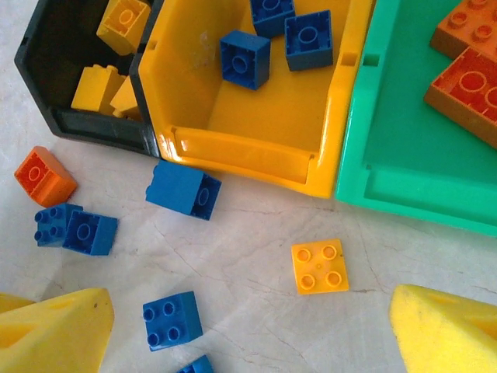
**Question:** From the camera's perspective, if the gripper moves sideways to knock the yellow brick at <320, 270> aside, is the gripper side farthest from the yellow brick at <320, 270> its right or left? Answer in JSON.
**Answer:** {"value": "left"}

**Question:** To approach the orange brick at <42, 176> from its side facing toward the gripper, should you come in from the right or left, in the camera's view? Answer in JSON.
**Answer:** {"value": "right"}

**Question:** If only the left half of the picture were blacked out, would the orange brick at <42, 176> be mostly blacked out too? Answer in JSON.
**Answer:** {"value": "yes"}

